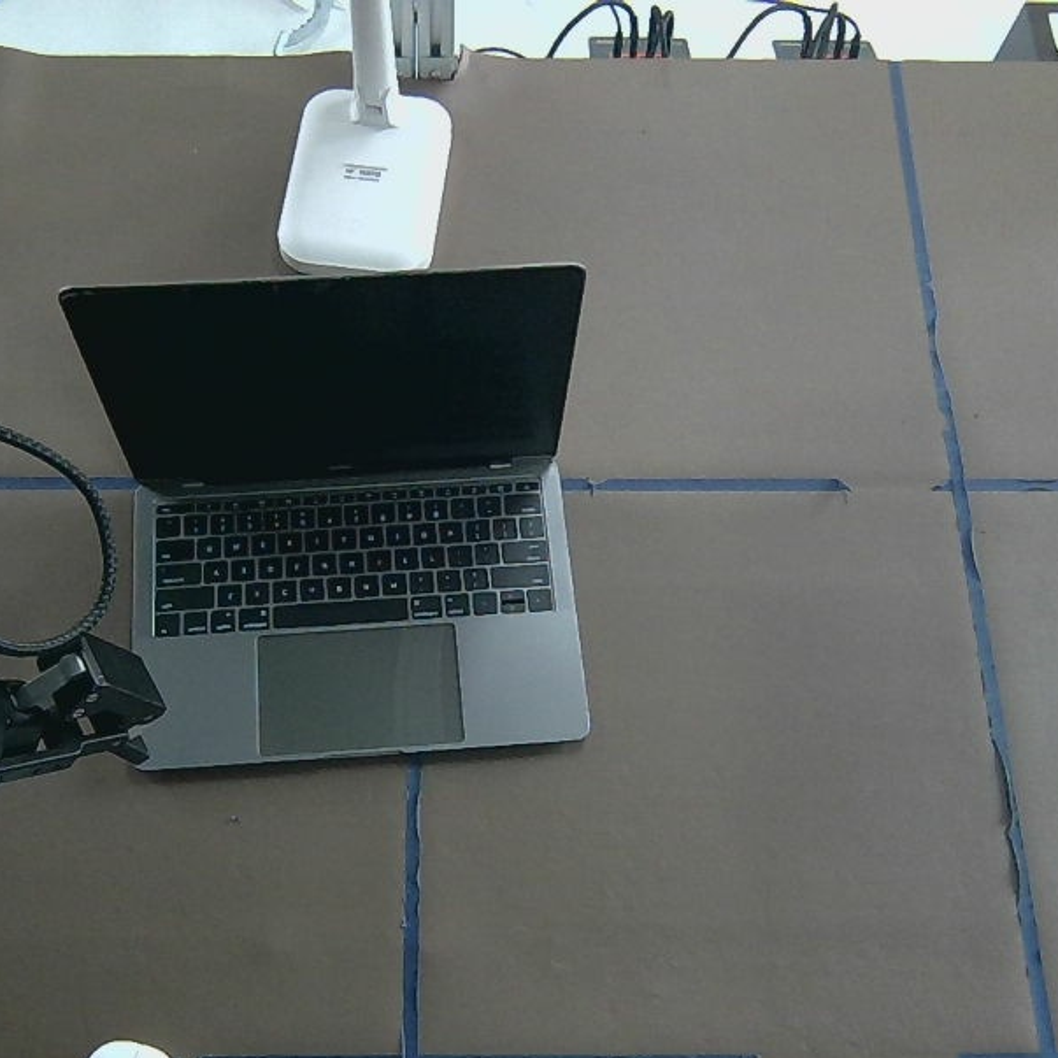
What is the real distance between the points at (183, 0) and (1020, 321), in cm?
83.5
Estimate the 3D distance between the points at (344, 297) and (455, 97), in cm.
20.3
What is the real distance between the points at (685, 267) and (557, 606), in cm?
31.5
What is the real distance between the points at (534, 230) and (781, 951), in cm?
57.9
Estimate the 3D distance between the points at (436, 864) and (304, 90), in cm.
65.1
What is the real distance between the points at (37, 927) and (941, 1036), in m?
0.57
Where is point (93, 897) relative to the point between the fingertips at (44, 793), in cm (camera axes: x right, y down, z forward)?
-4.4, 9.8, 23.4
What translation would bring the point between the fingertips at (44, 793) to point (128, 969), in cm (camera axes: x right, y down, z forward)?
-1.8, 14.0, 21.8
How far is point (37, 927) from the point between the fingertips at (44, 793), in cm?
26.9
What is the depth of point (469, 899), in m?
0.79
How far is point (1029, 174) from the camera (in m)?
1.00
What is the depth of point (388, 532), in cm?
87.1
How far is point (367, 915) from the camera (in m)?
0.79
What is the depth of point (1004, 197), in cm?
98.8
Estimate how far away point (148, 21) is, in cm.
120.1
